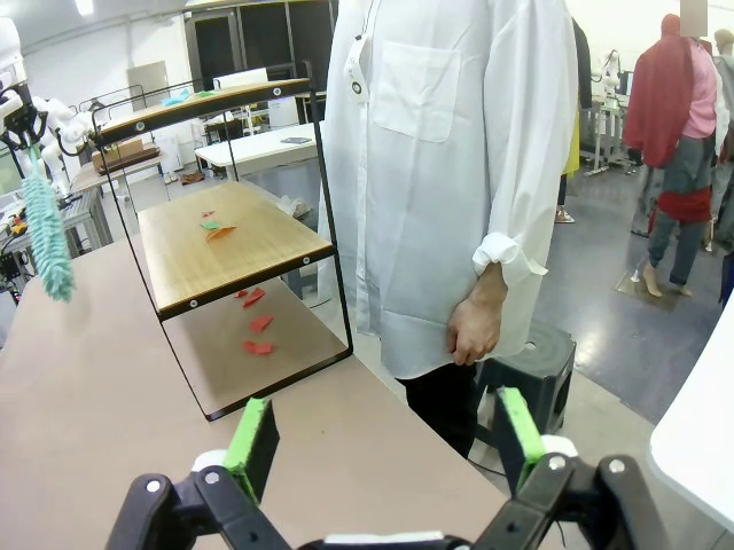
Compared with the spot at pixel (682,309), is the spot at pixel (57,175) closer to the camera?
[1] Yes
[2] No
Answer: [2] No
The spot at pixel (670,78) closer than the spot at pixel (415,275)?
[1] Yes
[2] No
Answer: [2] No
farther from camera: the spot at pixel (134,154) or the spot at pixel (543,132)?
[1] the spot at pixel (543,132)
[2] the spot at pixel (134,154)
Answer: [2] the spot at pixel (134,154)
